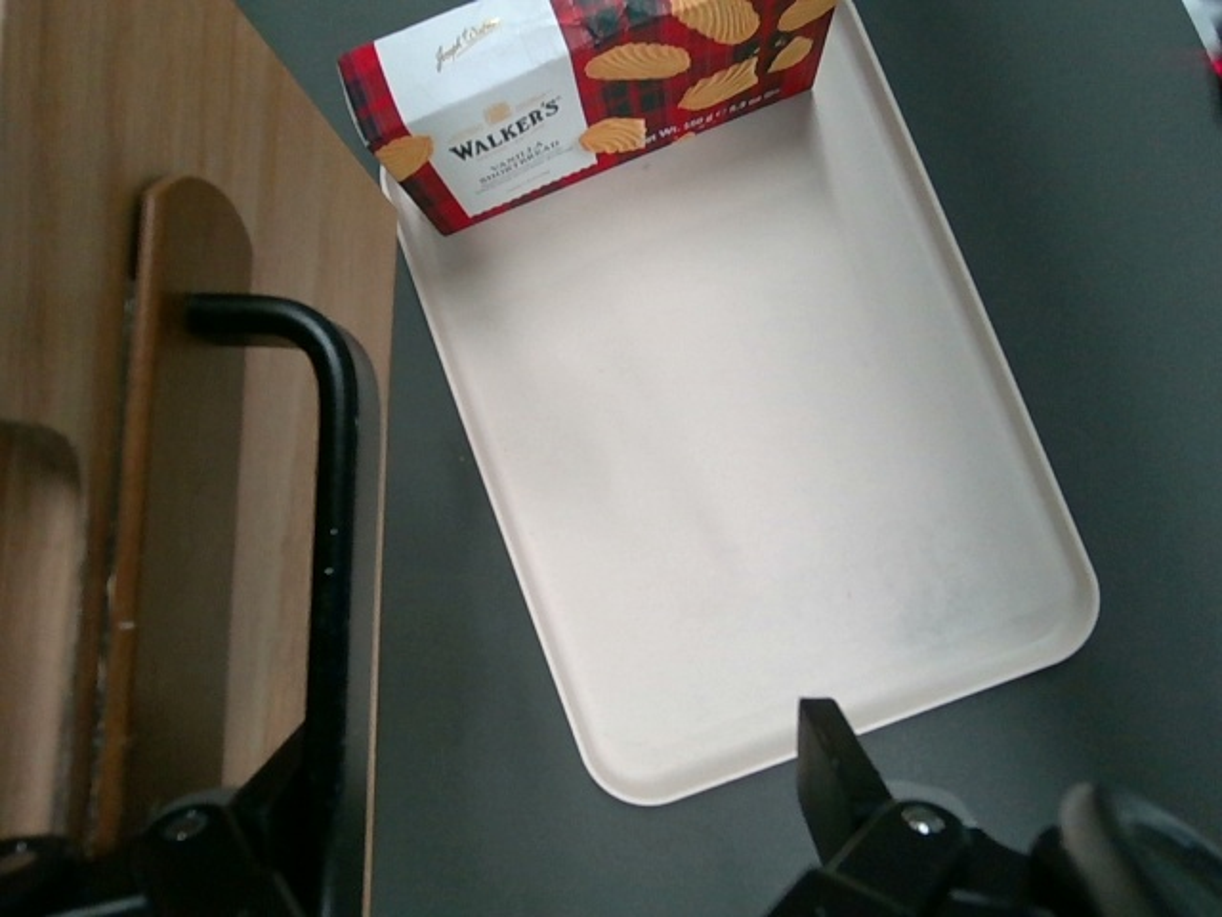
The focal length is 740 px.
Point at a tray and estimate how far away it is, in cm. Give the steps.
Pixel: (774, 491)
Edge pixels: (643, 158), (862, 729)
Size in the image = sqrt((862 - 643)^2 + (729 - 158)^2) = 612 px
True size: about 31.7 cm
Depth = focal length * true size / size in the image = 740 * 31.7 / 612 = 38.3 cm
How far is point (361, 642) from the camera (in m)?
0.126
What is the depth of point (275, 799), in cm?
10.8
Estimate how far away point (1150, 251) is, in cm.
37.3
